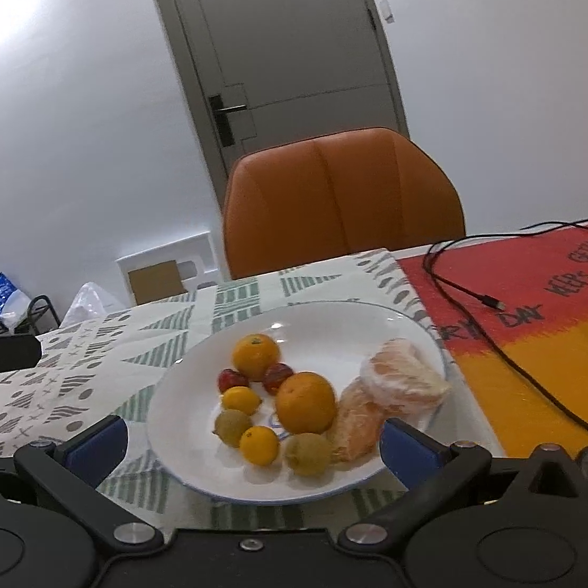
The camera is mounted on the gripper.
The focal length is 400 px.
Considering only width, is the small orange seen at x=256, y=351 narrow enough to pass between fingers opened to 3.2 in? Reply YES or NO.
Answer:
YES.
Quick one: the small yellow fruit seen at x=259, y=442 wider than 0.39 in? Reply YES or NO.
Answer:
YES.
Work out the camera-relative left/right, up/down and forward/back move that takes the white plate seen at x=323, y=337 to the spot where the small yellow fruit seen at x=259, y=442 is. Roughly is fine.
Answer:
Left 2 in, down 2 in, back 4 in.
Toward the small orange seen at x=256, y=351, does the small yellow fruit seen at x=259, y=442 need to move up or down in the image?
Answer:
Up.
